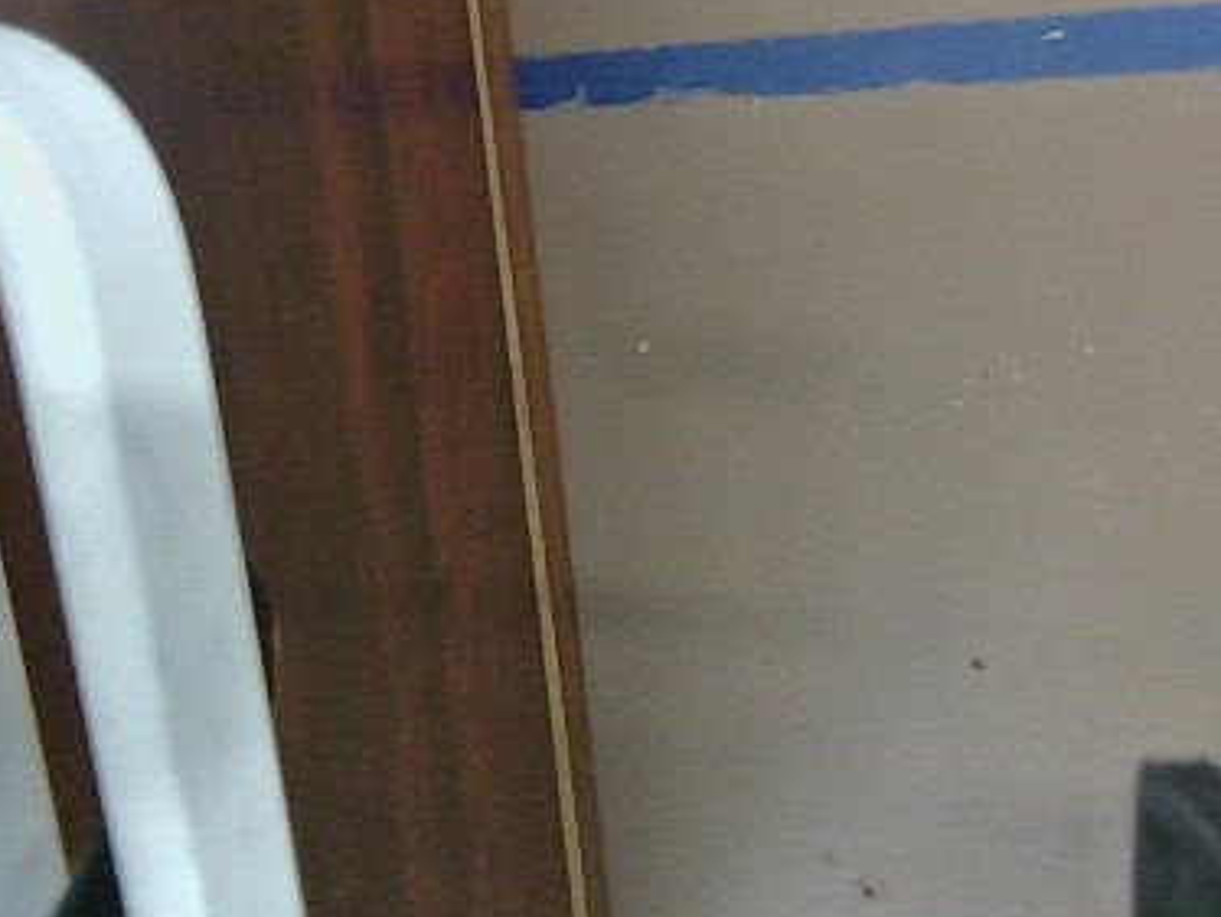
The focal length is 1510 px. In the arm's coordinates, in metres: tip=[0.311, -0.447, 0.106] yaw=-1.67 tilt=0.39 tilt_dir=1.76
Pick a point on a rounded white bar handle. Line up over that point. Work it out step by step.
Rounded white bar handle: at (57, 448)
Where the gripper would land: (859, 464)
Error right in the image: about -0.030 m
Error up in the image: about 0.053 m
Image right, in the arm's axes = (cos(yaw), sin(yaw)) = (cos(-1.67), sin(-1.67)) = (-0.099, -0.995)
Image up, in the arm's axes = (-sin(yaw), cos(yaw)) = (0.995, -0.099)
Move = error right * image right + error up * image up = -0.030 * (-0.099, -0.995) + 0.053 * (0.995, -0.099) = (0.056, 0.025) m
New position = tip + move = (0.311, -0.447) + (0.056, 0.025) = (0.367, -0.422) m
Distance to move = sqrt(0.056^2 + 0.025^2) = 0.061 m
Lined up already (within 0.02 m)? 0.061 >= 0.02, so no
